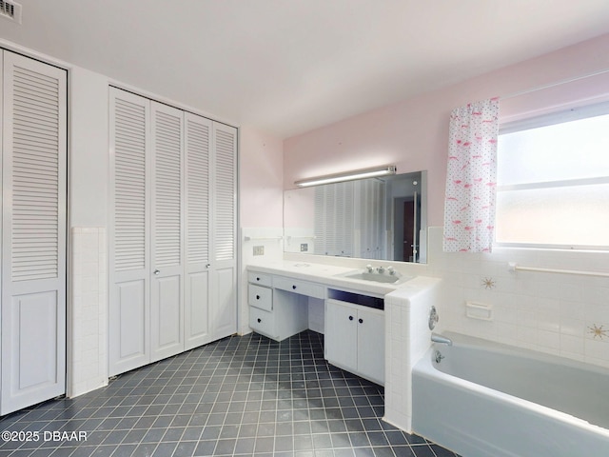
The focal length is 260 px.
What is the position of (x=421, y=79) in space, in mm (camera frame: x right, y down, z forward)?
(900, -1150, 2023)

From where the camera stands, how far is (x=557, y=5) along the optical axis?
1342 millimetres

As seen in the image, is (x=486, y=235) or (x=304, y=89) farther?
(x=304, y=89)

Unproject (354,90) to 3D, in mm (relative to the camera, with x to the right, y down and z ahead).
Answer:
(418, -1152, 2195)

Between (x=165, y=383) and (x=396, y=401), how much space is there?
1.71m

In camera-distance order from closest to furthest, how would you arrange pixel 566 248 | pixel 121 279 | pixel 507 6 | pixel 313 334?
pixel 507 6, pixel 566 248, pixel 121 279, pixel 313 334

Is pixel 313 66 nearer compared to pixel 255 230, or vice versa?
pixel 313 66

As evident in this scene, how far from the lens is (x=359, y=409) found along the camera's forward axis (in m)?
1.75

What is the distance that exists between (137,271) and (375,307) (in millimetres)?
2026

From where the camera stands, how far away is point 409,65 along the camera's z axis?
185 cm

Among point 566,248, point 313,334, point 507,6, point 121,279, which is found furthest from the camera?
point 313,334

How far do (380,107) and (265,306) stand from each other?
2290 millimetres

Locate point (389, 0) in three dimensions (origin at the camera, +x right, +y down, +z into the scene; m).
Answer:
(0.43, -1.15, 1.32)

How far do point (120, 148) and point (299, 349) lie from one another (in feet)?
7.80

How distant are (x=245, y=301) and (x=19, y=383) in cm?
175

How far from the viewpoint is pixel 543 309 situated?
1.72m

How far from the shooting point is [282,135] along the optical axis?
326 centimetres

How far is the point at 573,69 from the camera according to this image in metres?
1.64

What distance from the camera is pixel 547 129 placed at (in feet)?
5.81

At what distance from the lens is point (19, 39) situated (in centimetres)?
161

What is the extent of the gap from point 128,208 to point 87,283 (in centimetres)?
63

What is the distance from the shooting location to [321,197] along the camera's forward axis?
9.98ft

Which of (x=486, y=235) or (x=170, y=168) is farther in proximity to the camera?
(x=170, y=168)
